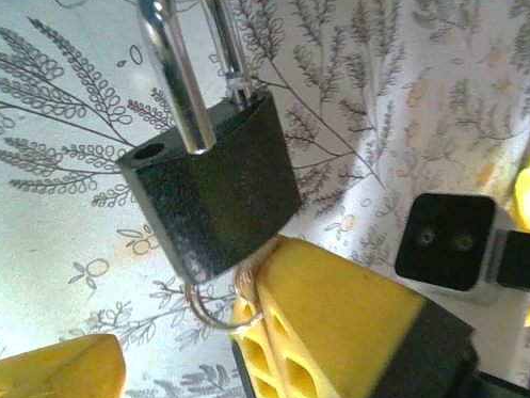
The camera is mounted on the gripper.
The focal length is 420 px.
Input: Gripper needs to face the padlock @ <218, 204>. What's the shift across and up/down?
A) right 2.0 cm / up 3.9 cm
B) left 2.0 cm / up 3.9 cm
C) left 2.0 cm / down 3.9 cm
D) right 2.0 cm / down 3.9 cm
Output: B
